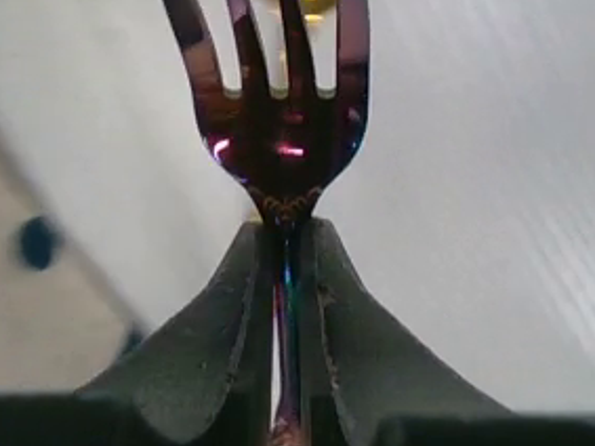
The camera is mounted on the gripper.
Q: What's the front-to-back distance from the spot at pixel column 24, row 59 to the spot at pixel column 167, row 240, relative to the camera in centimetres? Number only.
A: 3.8
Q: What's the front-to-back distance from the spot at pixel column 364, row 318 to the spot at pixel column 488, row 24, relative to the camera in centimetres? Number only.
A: 13.1
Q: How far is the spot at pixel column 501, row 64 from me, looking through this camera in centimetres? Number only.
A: 23.8
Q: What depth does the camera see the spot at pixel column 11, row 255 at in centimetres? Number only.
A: 25.0
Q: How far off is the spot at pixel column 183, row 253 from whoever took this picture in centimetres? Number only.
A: 25.9
